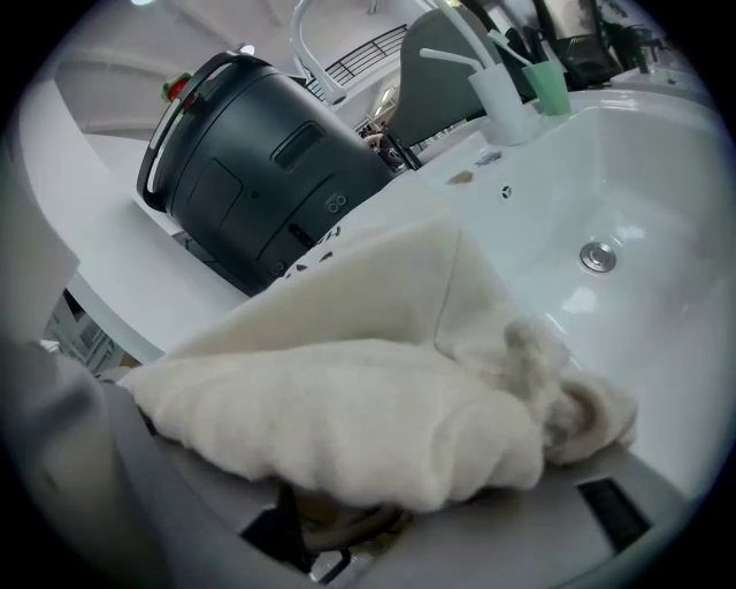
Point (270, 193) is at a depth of 34.6 cm.
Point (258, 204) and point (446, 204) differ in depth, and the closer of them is point (446, 204).
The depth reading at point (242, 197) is 33.5 cm.
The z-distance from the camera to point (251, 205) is 35.0 cm.
